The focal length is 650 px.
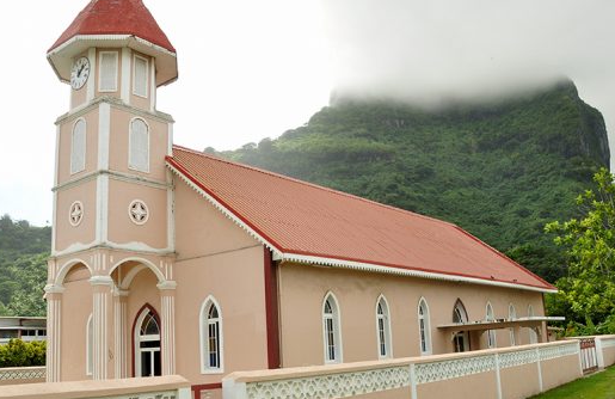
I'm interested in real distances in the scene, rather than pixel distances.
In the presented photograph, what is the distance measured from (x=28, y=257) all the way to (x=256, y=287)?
180 ft

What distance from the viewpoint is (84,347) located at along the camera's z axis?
18096 mm

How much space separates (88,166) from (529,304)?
68.0ft

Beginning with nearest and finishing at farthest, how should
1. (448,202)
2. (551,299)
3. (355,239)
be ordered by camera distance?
(355,239), (551,299), (448,202)

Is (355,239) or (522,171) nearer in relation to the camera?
(355,239)

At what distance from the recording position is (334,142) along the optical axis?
78400 millimetres

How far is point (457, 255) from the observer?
2590 centimetres

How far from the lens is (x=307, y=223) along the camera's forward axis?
59.2 feet

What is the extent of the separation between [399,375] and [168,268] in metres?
7.44

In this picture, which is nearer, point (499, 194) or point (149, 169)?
point (149, 169)

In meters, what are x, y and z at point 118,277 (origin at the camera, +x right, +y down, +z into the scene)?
(-5.06, 2.10, 17.62)

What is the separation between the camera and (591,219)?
95.6ft

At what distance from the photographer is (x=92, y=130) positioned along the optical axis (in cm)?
1645

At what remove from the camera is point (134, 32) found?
16889 millimetres

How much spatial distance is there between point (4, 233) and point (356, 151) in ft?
127

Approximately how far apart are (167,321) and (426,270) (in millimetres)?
8009

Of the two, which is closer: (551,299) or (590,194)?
(590,194)

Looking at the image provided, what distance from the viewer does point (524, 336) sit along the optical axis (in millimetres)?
27559

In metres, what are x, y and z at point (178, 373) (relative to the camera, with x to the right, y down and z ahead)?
(-3.10, 4.19, 15.75)

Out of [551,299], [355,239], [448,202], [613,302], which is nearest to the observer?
[355,239]

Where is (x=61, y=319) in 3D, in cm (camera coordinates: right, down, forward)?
(-635, 310, 1700)

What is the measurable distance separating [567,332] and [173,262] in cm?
2721

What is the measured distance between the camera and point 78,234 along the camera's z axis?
52.8 feet
